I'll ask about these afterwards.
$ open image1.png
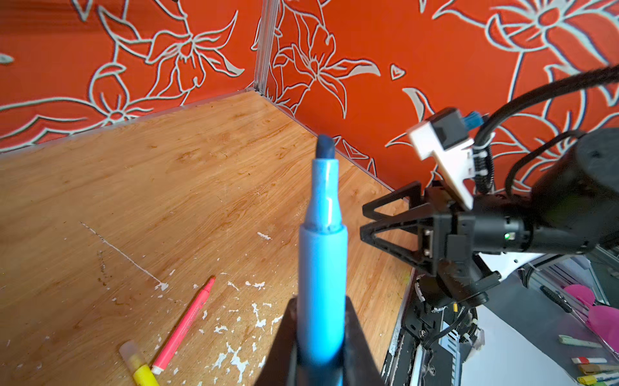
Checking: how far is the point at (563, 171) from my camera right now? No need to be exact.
7 inches
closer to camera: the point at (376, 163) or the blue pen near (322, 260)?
the blue pen near (322, 260)
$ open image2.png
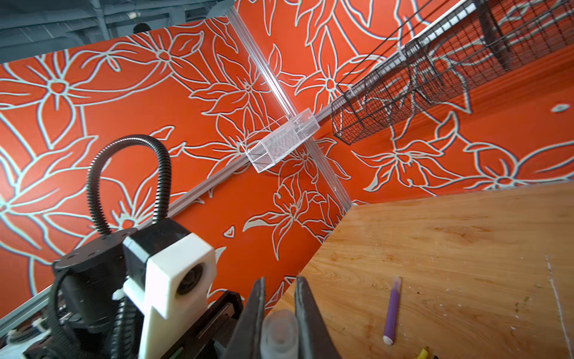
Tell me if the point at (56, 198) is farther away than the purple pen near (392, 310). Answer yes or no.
yes
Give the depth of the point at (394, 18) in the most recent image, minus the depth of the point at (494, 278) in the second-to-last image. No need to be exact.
6 inches
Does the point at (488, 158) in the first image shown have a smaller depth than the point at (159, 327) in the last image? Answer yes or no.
no
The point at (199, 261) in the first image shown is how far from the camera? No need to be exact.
15 inches
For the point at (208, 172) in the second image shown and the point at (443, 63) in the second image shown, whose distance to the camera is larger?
the point at (208, 172) in the second image shown
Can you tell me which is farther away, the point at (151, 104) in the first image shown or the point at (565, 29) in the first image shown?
the point at (151, 104) in the first image shown
